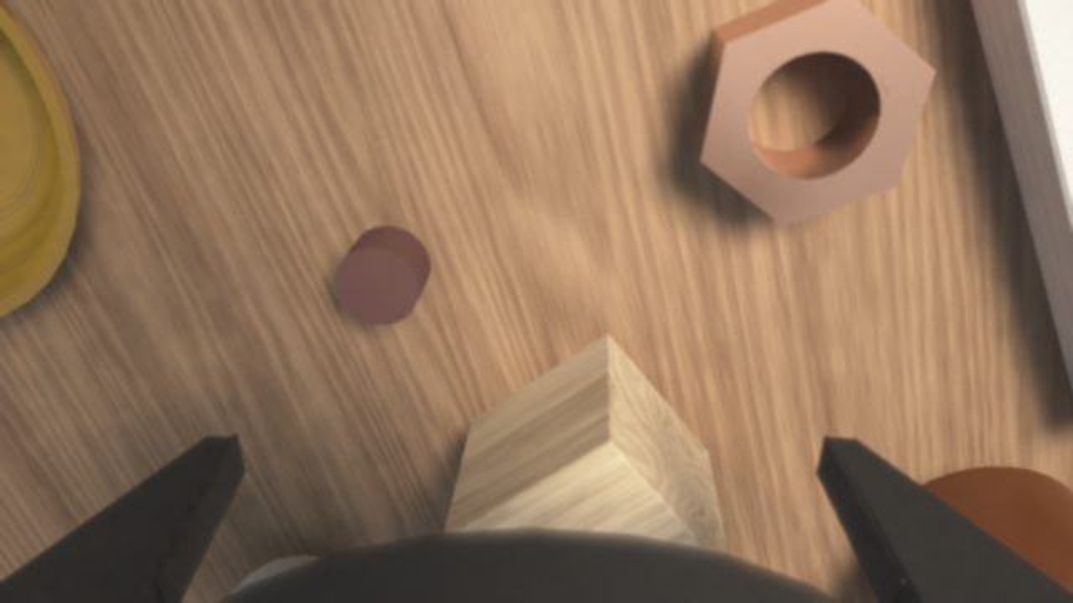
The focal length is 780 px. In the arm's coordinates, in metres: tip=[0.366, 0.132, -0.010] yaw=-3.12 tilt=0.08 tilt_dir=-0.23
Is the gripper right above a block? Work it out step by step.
Block: pixel (589, 459)
Spot straight below the gripper: (554, 267)
Offset right in the picture ≈ 0.010 m
Offset up in the picture ≈ -0.021 m
Picture right, in the arm's axes = (cos(yaw), sin(yaw)) = (cos(-3.12), sin(-3.12)) = (-1.000, -0.022)
Picture up, in the arm's axes = (-sin(yaw), cos(yaw)) = (0.022, -1.000)
Move = offset right × picture right + offset up × picture up = 0.010 × (-1.000, -0.022) + (-0.021) × (0.022, -1.000) = (-0.010, 0.021) m
New position = tip + move = (0.366, 0.132) + (-0.010, 0.021) = (0.356, 0.153) m
Length of the move = √((-0.010)² + 0.021²) = 0.023 m
Lined up (within 0.02 m)? 0.023 ≥ 0.02, so no
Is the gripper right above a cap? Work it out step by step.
Cap: pixel (383, 275)
Spot straight below the gripper: (554, 267)
Offset right in the picture ≈ -0.038 m
Offset up in the picture ≈ 0.003 m
Picture right, in the arm's axes = (cos(yaw), sin(yaw)) = (cos(-3.12), sin(-3.12)) = (-1.000, -0.022)
Picture up, in the arm's axes = (-sin(yaw), cos(yaw)) = (0.022, -1.000)
Move = offset right × picture right + offset up × picture up = -0.038 × (-1.000, -0.022) + 0.003 × (0.022, -1.000) = (0.038, -0.002) m
New position = tip + move = (0.366, 0.132) + (0.038, -0.002) = (0.404, 0.130) m
Length of the move = √(0.038² + (-0.002)²) = 0.038 m
Lined up (within 0.02 m)? 0.038 ≥ 0.02, so no
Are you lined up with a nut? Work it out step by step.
Nut: pixel (852, 141)
Spot straight below the gripper: (554, 267)
Offset right in the picture ≈ 0.060 m
Offset up in the picture ≈ 0.036 m
Picture right, in the arm's axes = (cos(yaw), sin(yaw)) = (cos(-3.12), sin(-3.12)) = (-1.000, -0.022)
Picture up, in the arm's axes = (-sin(yaw), cos(yaw)) = (0.022, -1.000)
Move = offset right × picture right + offset up × picture up = 0.060 × (-1.000, -0.022) + 0.036 × (0.022, -1.000) = (-0.059, -0.037) m
New position = tip + move = (0.366, 0.132) + (-0.059, -0.037) = (0.307, 0.095) m
Length of the move = √((-0.059)² + (-0.037)²) = 0.070 m
Lined up (within 0.02 m)? 0.070 ≥ 0.02, so no
